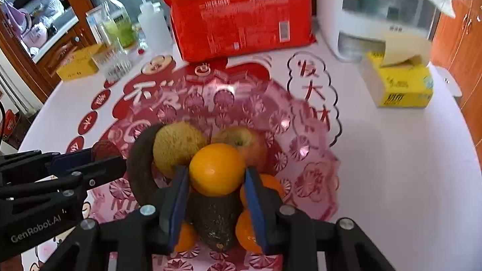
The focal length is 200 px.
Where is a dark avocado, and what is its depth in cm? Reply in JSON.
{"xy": [213, 216], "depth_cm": 17.5}
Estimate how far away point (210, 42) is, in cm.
37.2
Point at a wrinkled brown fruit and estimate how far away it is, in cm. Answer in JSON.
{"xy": [105, 150], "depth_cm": 16.4}
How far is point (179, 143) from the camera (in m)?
0.21
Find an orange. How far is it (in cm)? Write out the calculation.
Location: (217, 168)
Endpoints: (189, 170), (244, 170)
Apparent size = 244 - 189 = 55 px
Real size ~ 3.2 cm
Distance from the camera = focal length * real size / apparent size = 200 * 3.2 / 55 = 11.6 cm
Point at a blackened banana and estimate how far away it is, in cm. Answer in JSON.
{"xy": [140, 168], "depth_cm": 22.1}
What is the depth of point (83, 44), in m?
1.32
